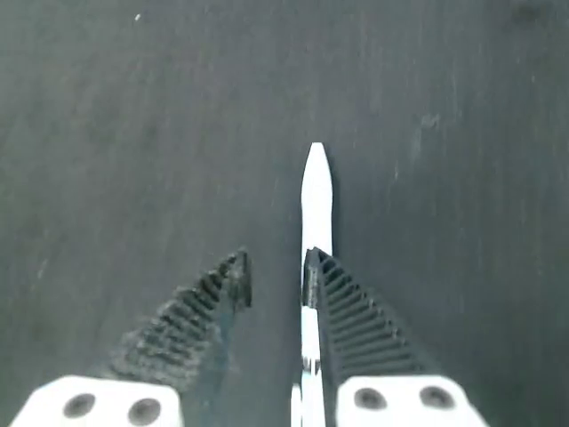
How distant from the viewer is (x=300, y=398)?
0.154 metres

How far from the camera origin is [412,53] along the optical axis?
149mm

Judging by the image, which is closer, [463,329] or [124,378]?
[124,378]

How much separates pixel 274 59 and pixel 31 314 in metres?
0.131

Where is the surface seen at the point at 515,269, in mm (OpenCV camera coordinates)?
(89, 23, 153)

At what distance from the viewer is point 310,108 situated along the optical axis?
15.0 cm

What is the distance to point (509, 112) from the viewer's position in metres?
0.150

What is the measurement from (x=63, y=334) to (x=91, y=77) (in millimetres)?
96

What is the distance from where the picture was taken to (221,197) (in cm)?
15.1

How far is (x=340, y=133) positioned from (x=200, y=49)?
0.060 meters

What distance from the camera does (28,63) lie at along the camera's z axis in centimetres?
14.7

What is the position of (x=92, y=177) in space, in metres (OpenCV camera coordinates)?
(-0.069, -0.012, 0.149)

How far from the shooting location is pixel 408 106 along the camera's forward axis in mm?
150

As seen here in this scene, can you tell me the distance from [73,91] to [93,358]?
3.93 inches

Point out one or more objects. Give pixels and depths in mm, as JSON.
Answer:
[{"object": "narrow white pointed strip", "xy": [316, 197], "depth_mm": 148}]

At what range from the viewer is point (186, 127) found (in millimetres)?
149

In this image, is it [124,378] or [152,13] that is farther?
[152,13]
